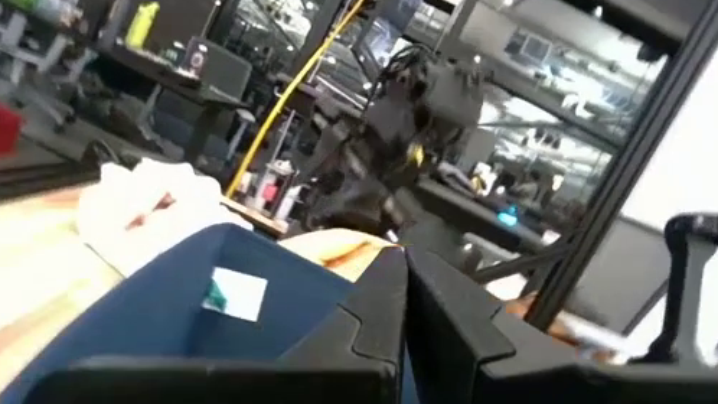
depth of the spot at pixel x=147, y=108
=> 335.9 cm
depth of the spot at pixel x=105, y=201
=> 55.9 cm
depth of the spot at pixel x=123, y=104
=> 336.2 cm
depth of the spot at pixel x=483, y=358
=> 5.9 cm
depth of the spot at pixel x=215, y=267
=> 39.3 cm
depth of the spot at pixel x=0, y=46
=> 315.9 cm
